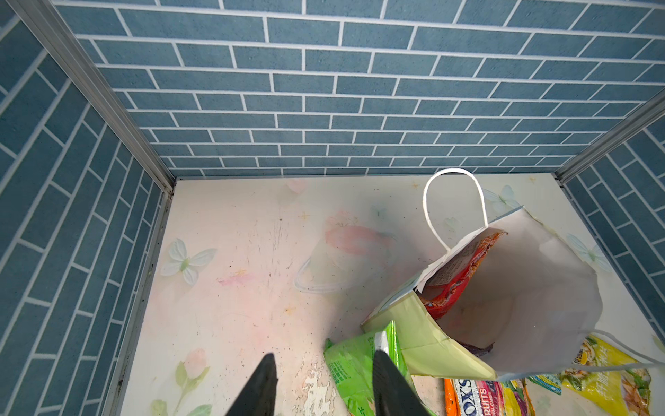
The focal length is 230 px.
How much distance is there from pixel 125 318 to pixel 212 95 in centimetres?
46.7

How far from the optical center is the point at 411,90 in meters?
0.485

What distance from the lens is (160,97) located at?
0.465 m

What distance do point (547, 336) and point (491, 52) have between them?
0.451 meters

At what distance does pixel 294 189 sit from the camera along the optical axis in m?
0.629

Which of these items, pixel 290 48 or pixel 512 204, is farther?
pixel 512 204

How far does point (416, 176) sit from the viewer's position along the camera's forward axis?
68.1 cm

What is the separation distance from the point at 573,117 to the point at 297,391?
2.819 ft

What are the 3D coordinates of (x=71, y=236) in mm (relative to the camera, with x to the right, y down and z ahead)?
(-425, 19, 390)

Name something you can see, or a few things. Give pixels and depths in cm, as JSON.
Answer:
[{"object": "paper bag", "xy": [539, 288], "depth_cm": 34.2}, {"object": "red snack packet", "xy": [457, 284], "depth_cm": 33.0}]

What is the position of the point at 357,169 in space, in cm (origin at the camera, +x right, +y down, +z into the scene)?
(9.6, -14.5, 68.1)

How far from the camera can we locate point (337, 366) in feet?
1.211

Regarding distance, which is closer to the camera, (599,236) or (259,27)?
(259,27)

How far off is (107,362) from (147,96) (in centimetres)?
48.4

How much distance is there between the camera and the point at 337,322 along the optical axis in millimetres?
483

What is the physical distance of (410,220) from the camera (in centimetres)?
61.0

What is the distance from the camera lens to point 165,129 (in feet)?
1.727

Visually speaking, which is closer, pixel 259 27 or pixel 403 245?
pixel 259 27
